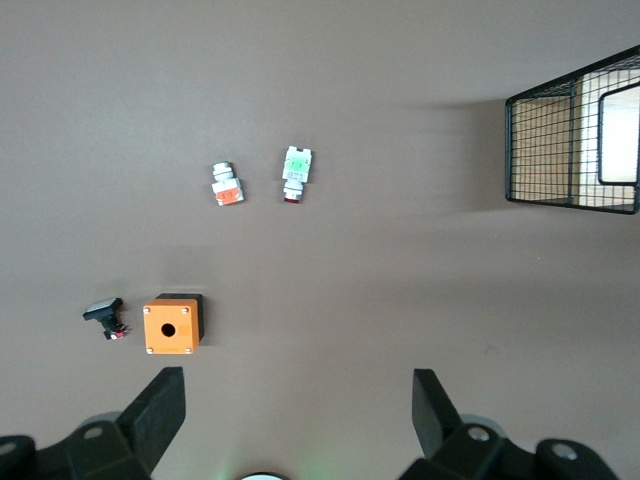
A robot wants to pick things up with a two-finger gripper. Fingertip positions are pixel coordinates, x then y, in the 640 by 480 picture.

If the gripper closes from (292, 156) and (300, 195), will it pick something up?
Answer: No

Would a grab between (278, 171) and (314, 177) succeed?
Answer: Yes

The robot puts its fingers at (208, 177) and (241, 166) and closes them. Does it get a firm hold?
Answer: Yes

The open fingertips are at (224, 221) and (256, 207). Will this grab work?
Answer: No

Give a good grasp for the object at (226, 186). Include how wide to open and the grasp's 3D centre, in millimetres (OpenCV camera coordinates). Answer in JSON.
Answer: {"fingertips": [[209, 187], [246, 180]], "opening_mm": 59, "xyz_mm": [-147, -94, 600]}

